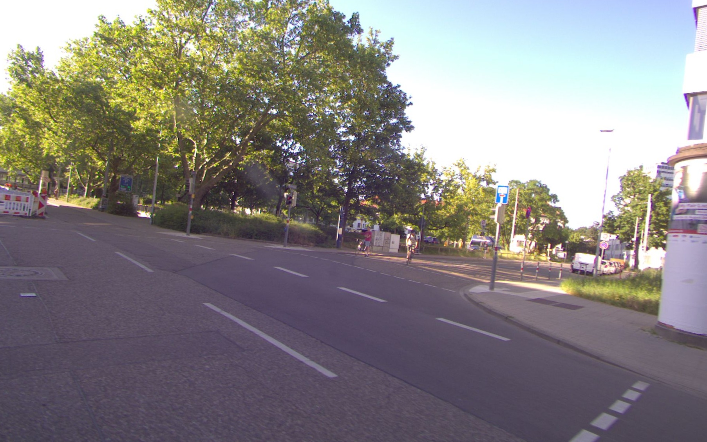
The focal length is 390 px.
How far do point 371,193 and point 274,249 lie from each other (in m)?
14.1

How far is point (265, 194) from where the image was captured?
116ft

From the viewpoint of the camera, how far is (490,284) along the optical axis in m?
16.3

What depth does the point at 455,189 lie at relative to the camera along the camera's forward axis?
38.5 metres

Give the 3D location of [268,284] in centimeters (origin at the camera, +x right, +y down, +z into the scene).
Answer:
(-196, 140, 880)

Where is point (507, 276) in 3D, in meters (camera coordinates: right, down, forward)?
(8.62, 3.02, 21.74)

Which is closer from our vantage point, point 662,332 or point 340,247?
point 662,332

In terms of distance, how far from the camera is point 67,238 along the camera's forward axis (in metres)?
12.6

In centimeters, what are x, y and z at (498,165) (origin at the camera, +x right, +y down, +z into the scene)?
(1625, -606, 4377)

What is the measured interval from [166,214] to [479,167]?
112 feet

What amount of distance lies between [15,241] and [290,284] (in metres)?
7.51

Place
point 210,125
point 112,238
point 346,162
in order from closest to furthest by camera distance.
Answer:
1. point 112,238
2. point 210,125
3. point 346,162

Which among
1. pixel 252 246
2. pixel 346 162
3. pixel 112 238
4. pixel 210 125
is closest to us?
pixel 112 238

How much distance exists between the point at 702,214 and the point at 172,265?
12.0 meters

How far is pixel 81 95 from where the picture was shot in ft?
103

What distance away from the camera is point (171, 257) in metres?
11.1

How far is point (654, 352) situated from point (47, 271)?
1128 centimetres

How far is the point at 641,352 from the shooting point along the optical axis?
280 inches

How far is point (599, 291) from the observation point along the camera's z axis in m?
14.0

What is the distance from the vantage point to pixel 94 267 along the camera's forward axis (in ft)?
25.9

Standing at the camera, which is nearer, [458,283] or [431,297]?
[431,297]

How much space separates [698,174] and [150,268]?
1218 cm

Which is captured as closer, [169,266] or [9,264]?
[9,264]
